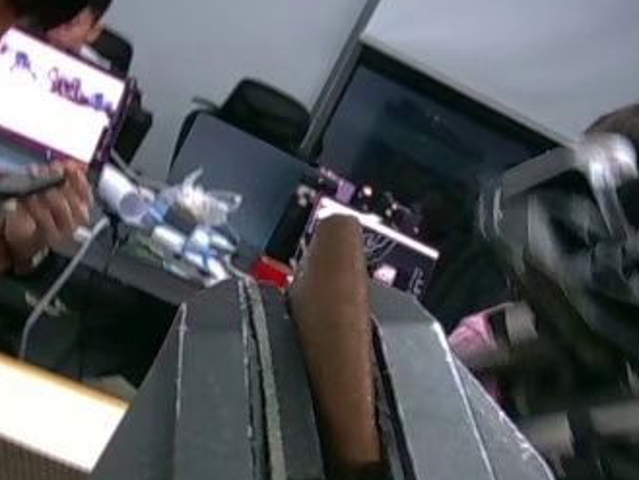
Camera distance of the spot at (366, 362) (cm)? 7.0 cm.
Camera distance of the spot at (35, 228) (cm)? 79.3 cm.
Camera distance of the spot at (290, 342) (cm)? 7.5 cm.
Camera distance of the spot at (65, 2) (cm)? 68.2 cm.
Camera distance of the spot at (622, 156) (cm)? 26.3 cm.
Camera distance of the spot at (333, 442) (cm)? 6.4 cm.
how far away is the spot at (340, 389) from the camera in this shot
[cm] 6.7 cm.
